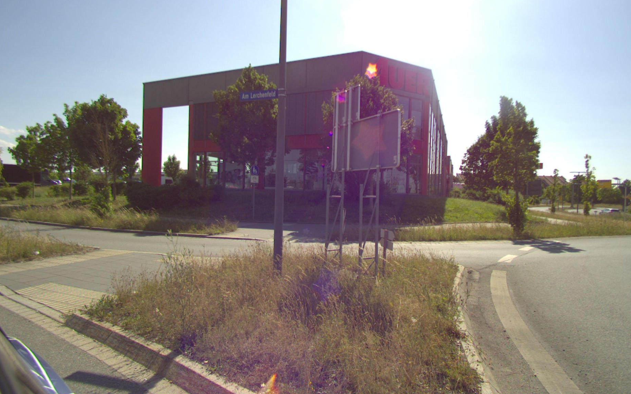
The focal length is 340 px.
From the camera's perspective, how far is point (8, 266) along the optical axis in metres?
6.76

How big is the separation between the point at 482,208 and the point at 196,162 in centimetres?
2505

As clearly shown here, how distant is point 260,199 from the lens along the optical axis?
2525cm

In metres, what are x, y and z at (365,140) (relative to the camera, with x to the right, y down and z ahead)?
(0.90, -1.00, 6.17)

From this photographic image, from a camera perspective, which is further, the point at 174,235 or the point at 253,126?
the point at 253,126

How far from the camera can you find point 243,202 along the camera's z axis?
79.2 ft

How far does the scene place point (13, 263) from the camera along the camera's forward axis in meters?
7.15

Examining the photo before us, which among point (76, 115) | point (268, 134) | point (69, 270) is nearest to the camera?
point (69, 270)

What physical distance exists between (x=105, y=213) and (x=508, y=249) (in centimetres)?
1755

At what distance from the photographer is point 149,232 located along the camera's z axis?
46.1 ft

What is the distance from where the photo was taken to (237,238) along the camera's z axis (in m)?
13.0

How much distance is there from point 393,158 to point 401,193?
76.9 feet

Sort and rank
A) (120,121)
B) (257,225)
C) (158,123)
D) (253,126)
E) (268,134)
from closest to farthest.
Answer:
(257,225)
(253,126)
(268,134)
(120,121)
(158,123)

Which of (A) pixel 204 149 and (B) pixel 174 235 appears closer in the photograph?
(B) pixel 174 235

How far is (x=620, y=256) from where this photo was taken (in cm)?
898

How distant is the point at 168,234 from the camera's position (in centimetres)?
1376

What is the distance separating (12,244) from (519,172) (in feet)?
60.3

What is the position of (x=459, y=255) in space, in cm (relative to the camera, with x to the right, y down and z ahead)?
(383, 151, 915)

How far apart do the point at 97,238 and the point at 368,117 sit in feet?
37.6

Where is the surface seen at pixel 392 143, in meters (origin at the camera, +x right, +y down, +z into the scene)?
(1.23, -0.84, 5.50)

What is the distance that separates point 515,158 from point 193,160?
27061 millimetres

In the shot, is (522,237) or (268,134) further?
(268,134)

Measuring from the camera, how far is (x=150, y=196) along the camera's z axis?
2300cm
